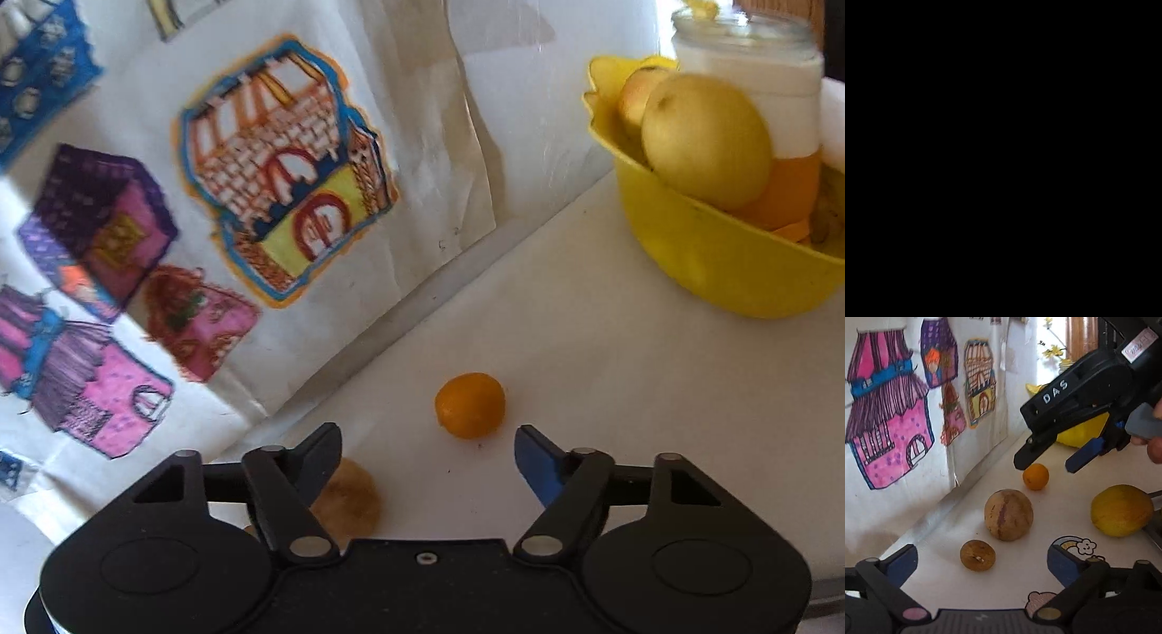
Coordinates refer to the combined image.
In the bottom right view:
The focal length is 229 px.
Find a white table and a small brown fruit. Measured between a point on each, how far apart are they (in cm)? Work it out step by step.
White table: pixel (1056, 475), depth ≈ 31.5 cm
Small brown fruit: pixel (977, 555), depth ≈ 17.5 cm
Difference in the image plane ≈ 13.3 cm
Depth difference = 31.5 - 17.5 = 14.0 cm
Distance = sqrt(difference in the image plane^2 + depth difference^2) = sqrt(13.3^2 + 14.0^2) = 19.3 cm
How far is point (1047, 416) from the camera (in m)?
0.152
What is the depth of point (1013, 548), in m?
0.207
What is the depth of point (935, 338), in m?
0.155
